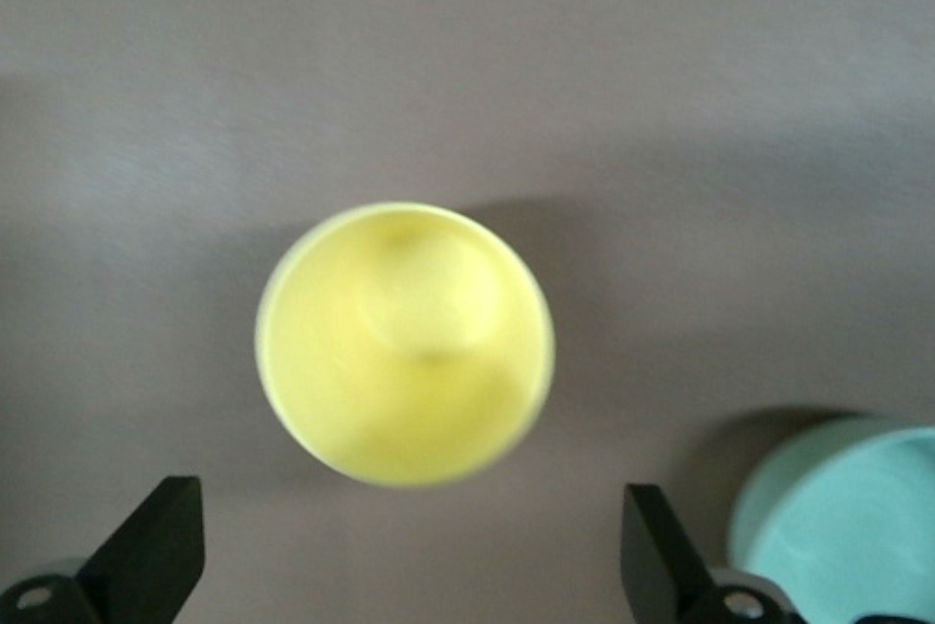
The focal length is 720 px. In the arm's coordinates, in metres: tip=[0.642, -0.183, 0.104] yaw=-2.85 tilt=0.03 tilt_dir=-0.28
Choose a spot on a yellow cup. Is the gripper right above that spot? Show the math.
Yellow cup: pixel (405, 337)
Spot straight below the gripper: (422, 479)
Gap right in the image ≈ -0.012 m
Gap up in the image ≈ 0.023 m
Image right, in the arm's axes = (cos(yaw), sin(yaw)) = (cos(-2.85), sin(-2.85)) = (-0.958, -0.287)
Image up, in the arm's axes = (-sin(yaw), cos(yaw)) = (0.287, -0.958)
Move = gap right × image right + gap up × image up = -0.012 × (-0.958, -0.287) + 0.023 × (0.287, -0.958) = (0.018, -0.019) m
Goal = tip + move = (0.642, -0.183) + (0.018, -0.019) = (0.660, -0.202) m
Length of the move = √(0.018² + (-0.019)²) = 0.026 m
Lined up (within 0.02 m)? 0.026 ≥ 0.02, so no
